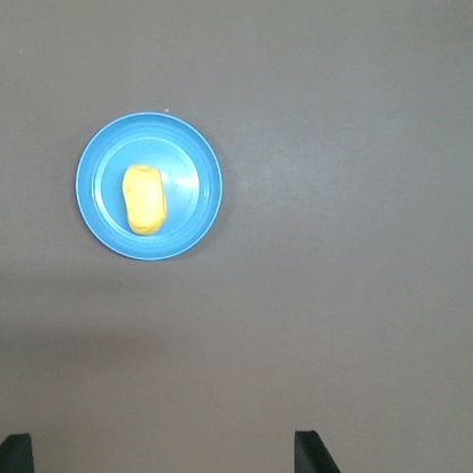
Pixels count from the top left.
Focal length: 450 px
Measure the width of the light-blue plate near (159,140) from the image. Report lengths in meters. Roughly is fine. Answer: roughly 0.20 m
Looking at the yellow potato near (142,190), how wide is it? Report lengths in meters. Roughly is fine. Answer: roughly 0.05 m
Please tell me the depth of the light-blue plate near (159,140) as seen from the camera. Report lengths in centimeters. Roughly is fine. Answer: roughly 61 cm
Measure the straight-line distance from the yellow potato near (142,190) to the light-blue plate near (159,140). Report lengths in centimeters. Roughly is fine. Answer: roughly 8 cm
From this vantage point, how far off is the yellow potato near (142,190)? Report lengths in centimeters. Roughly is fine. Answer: roughly 57 cm
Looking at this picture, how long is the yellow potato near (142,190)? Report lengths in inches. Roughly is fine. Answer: roughly 4 in
